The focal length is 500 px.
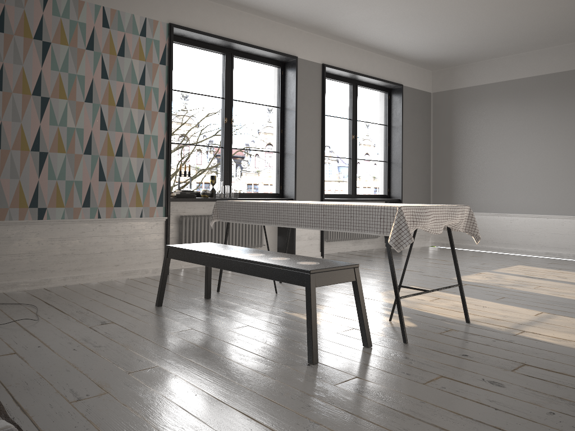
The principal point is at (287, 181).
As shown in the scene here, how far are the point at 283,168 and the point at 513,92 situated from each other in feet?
12.5

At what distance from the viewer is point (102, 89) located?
15.5 feet

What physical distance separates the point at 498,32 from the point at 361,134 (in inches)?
1937

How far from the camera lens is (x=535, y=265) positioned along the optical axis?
6141 mm

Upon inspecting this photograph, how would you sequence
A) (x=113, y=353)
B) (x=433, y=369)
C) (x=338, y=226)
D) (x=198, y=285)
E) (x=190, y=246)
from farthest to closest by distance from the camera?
1. (x=198, y=285)
2. (x=190, y=246)
3. (x=338, y=226)
4. (x=113, y=353)
5. (x=433, y=369)

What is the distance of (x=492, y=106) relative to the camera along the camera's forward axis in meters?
7.74

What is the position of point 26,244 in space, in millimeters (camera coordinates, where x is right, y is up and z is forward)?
(-2248, -546, 4273)

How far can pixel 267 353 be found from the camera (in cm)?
262

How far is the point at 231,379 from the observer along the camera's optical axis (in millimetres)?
2252

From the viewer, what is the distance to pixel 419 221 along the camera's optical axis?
2.92 metres

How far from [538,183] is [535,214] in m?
0.45

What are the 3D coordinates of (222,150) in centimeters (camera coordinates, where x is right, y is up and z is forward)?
(-77, 37, 591)

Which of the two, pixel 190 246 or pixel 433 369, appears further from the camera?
pixel 190 246

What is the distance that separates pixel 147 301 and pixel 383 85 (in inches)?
211

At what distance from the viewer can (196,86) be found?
41.2m

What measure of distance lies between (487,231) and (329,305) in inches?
190

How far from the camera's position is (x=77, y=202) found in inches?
180

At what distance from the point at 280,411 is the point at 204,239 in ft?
12.8

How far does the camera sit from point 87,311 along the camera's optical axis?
3.50 meters

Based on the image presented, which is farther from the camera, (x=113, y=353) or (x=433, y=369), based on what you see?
(x=113, y=353)

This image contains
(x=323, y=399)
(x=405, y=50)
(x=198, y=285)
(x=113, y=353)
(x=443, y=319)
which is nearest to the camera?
(x=323, y=399)

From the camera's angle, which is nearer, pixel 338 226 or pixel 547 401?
pixel 547 401

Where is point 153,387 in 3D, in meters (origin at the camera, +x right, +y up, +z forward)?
(-0.58, -0.89, 2.15)
